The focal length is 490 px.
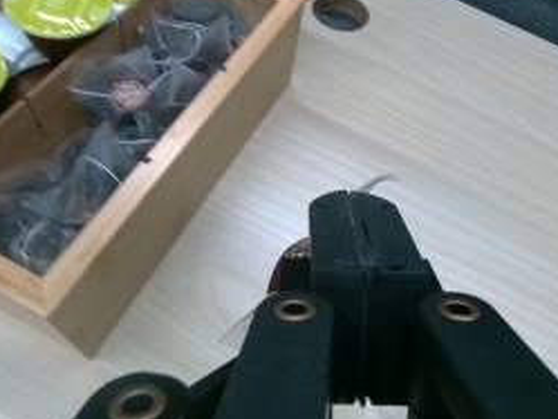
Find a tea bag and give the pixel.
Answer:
(294, 263)

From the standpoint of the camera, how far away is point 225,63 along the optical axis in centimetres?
26.4

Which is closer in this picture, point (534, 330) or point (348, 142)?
point (534, 330)

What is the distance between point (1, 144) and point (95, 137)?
0.043 metres

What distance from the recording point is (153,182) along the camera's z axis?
223mm

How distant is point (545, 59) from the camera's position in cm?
41.2

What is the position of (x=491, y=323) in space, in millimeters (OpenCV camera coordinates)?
(31, 17, 69)

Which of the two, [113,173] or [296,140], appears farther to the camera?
[296,140]

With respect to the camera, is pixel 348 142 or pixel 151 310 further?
pixel 348 142

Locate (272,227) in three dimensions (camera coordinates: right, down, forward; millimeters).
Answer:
(-4, 11, 302)

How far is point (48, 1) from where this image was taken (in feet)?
0.846

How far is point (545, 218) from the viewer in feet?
1.075

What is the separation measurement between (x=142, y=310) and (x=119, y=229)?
73mm

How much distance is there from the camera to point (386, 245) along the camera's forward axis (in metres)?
0.091

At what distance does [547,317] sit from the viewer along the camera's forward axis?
0.956ft

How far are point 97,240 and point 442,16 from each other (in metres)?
0.362

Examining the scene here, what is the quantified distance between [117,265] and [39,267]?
0.108 feet

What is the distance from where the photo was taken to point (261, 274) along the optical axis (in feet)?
0.937
